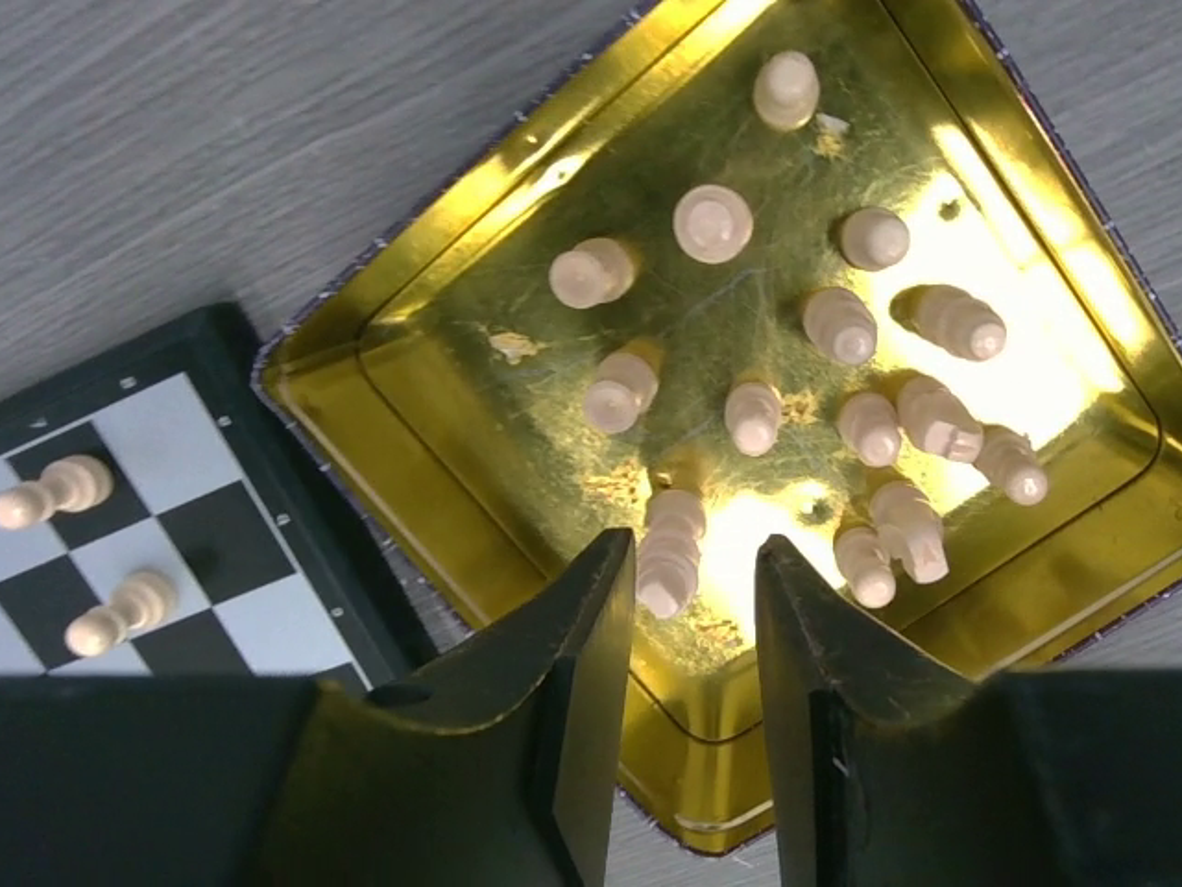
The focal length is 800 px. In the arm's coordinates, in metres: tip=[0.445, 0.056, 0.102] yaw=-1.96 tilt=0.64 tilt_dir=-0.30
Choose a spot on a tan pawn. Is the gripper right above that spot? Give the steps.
Tan pawn: pixel (76, 485)
Spot straight below the gripper: (711, 447)
Error right in the image ~ -0.176 m
Error up in the image ~ -0.007 m
Image right, in the arm's axes = (cos(yaw), sin(yaw)) = (cos(-1.96), sin(-1.96)) = (-0.379, -0.925)
Image up, in the arm's axes = (-sin(yaw), cos(yaw)) = (0.925, -0.379)
Move = error right * image right + error up * image up = -0.176 * (-0.379, -0.925) + (-0.007) * (0.925, -0.379) = (0.060, 0.165) m
New position = tip + move = (0.445, 0.056) + (0.060, 0.165) = (0.505, 0.221) m
Length of the move = sqrt(0.060**2 + 0.165**2) = 0.176 m
Lined up (within 0.02 m)? 0.176 >= 0.02, so no
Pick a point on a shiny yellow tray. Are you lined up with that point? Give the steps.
Shiny yellow tray: pixel (429, 370)
Spot straight below the gripper: (711, 447)
Error right in the image ~ -0.079 m
Error up in the image ~ 0.023 m
Image right, in the arm's axes = (cos(yaw), sin(yaw)) = (cos(-1.96), sin(-1.96)) = (-0.379, -0.925)
Image up, in the arm's axes = (-sin(yaw), cos(yaw)) = (0.925, -0.379)
Move = error right * image right + error up * image up = -0.079 * (-0.379, -0.925) + 0.023 * (0.925, -0.379) = (0.051, 0.064) m
New position = tip + move = (0.445, 0.056) + (0.051, 0.064) = (0.496, 0.120) m
Length of the move = sqrt(0.051**2 + 0.064**2) = 0.082 m
Lined up (within 0.02 m)? 0.082 >= 0.02, so no
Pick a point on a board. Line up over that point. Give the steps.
Board: pixel (222, 516)
Spot straight below the gripper: (711, 447)
Error right in the image ~ -0.141 m
Error up in the image ~ -0.019 m
Image right, in the arm's axes = (cos(yaw), sin(yaw)) = (cos(-1.96), sin(-1.96)) = (-0.379, -0.925)
Image up, in the arm's axes = (-sin(yaw), cos(yaw)) = (0.925, -0.379)
Move = error right * image right + error up * image up = -0.141 * (-0.379, -0.925) + (-0.019) * (0.925, -0.379) = (0.036, 0.138) m
New position = tip + move = (0.445, 0.056) + (0.036, 0.138) = (0.481, 0.194) m
Length of the move = sqrt(0.036**2 + 0.138**2) = 0.143 m
Already lined up (within 0.02 m)? 0.143 >= 0.02, so no
